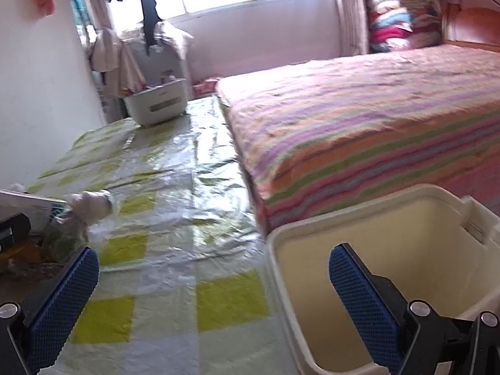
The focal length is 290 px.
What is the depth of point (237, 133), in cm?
73.2
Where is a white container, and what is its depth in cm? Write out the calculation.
Pixel: (153, 105)
Edge pixels: (129, 114), (187, 94)
Size in pixels = sqrt((187 - 129)**2 + (114 - 94)**2) = 61 px
True size ~ 20.5 cm
Depth = focal length * true size / size in pixels = 290 * 20.5 / 61 = 97.5 cm
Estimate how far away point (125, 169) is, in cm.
59.4
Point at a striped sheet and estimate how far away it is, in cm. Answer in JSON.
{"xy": [329, 135], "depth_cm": 47.9}
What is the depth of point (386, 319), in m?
0.061
